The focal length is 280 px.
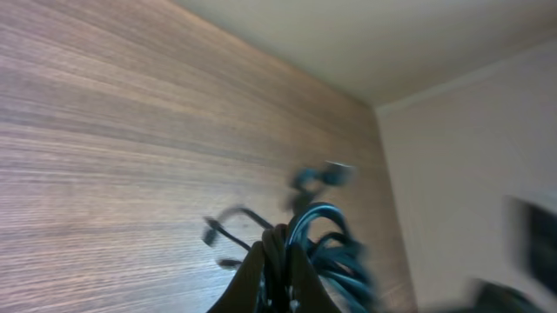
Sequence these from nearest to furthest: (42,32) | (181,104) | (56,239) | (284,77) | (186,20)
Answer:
(56,239), (42,32), (181,104), (186,20), (284,77)

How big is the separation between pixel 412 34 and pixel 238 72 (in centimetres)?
36.7

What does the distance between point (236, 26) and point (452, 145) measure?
619 mm

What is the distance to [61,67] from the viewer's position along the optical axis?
0.945 ft

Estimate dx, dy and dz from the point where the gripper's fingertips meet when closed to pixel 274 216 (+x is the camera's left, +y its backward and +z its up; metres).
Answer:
(0.006, -0.357, -0.062)

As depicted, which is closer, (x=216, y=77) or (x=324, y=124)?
(x=216, y=77)

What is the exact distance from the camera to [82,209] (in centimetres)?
26.9

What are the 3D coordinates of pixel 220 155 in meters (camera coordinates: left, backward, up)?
(0.084, -0.406, 0.003)

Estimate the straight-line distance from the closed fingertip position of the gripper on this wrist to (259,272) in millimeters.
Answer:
24

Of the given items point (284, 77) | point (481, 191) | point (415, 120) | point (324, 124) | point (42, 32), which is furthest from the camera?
point (415, 120)

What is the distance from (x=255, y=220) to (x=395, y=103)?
0.63m

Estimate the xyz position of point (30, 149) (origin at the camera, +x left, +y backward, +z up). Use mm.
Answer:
(225, -252, 7)

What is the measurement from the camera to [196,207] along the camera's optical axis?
0.36m

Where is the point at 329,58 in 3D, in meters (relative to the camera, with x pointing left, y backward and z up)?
(-0.109, -0.612, 0.214)

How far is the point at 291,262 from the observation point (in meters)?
0.08

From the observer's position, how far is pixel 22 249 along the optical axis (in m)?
0.23

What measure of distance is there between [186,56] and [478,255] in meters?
0.77

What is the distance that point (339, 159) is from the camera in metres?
0.65

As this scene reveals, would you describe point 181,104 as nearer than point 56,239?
No

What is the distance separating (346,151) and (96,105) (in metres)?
0.53

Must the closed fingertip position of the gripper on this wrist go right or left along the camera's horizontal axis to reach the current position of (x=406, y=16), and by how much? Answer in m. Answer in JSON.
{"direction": "right", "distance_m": 0.236}

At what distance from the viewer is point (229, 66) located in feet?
1.54

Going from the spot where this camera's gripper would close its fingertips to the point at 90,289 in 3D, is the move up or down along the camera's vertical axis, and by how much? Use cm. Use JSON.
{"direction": "down", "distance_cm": 8.8}

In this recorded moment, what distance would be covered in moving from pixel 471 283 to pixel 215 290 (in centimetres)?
65.4

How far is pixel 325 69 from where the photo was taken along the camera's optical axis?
64.9cm

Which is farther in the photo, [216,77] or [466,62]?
[466,62]

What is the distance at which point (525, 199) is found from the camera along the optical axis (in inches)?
24.35
